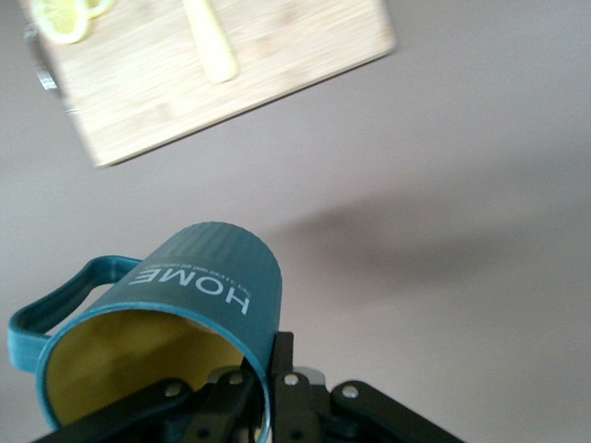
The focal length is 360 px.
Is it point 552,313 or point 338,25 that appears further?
point 552,313

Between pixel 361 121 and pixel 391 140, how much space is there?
0.04 metres

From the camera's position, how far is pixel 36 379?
5.00 inches

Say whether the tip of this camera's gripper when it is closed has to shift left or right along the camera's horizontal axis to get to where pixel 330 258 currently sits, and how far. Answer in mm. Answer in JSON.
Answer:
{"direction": "right", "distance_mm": 47}

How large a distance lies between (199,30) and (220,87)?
0.187 feet

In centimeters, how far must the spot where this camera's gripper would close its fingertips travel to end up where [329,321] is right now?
25.9

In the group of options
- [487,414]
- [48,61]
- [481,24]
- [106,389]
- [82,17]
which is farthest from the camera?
[487,414]

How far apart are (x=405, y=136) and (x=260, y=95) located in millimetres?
152

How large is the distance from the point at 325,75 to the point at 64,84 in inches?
11.15

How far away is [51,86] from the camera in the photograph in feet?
1.30

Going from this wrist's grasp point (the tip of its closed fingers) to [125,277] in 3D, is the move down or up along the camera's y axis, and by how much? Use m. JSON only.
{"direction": "up", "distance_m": 0.039}

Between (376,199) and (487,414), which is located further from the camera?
(487,414)

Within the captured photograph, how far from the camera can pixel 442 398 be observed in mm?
414

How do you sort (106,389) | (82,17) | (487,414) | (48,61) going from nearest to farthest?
(106,389)
(82,17)
(48,61)
(487,414)

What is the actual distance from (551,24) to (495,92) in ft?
0.23

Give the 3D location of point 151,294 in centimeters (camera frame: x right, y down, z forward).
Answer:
(-4.9, 2.4, 11.8)

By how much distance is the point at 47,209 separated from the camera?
43.1 centimetres

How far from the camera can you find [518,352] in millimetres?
391

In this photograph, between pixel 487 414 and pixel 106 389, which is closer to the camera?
pixel 106 389

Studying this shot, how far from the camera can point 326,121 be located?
368 millimetres

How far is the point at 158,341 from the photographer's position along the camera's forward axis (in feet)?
0.63

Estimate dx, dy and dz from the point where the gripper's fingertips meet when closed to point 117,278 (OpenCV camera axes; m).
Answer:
(-0.097, -0.027, 0.049)

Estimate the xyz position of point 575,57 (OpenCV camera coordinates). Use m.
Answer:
(0.256, -0.152, 0.326)

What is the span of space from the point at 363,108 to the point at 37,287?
18.07 inches

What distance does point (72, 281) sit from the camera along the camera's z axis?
187 millimetres

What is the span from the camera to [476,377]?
0.40 m

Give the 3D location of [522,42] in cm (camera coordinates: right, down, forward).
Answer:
(20.9, -16.8, 33.0)
